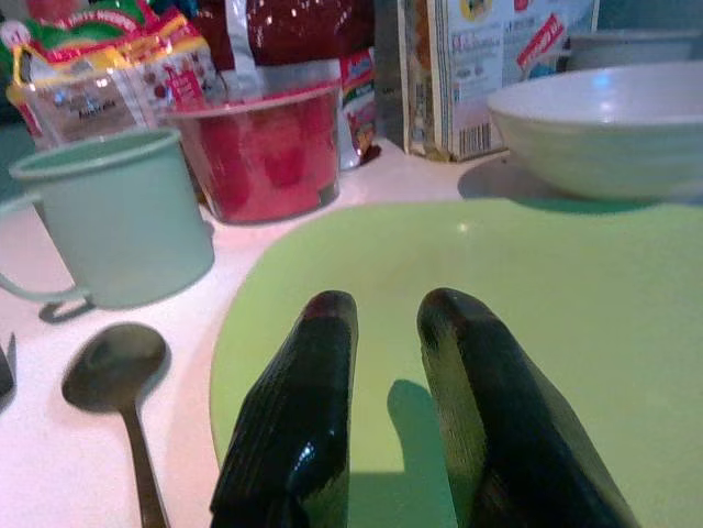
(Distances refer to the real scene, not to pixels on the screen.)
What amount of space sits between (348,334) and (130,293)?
205mm

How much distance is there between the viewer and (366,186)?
382mm

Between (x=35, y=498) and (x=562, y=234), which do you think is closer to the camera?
(x=35, y=498)

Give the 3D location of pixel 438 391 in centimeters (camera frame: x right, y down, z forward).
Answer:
(1.7, 2.6, 9.2)

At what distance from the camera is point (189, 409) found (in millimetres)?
171

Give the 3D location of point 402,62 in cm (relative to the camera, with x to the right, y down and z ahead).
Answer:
(4.4, -18.5, 40.6)

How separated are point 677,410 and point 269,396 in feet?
0.44

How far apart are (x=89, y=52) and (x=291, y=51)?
0.532ft

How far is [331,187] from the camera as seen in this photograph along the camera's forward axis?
13.71 inches

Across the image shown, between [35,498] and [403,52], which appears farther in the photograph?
[403,52]

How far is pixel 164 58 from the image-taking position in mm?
355

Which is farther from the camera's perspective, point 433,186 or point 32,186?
point 433,186

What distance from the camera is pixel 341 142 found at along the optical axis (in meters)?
0.41

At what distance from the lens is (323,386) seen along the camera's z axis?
0.07 m

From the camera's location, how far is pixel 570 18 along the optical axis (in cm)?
35.9

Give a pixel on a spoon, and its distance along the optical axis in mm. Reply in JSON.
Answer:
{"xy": [114, 369], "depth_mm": 192}

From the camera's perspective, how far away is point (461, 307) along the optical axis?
86 millimetres

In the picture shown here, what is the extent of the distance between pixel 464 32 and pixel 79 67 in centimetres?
29.7
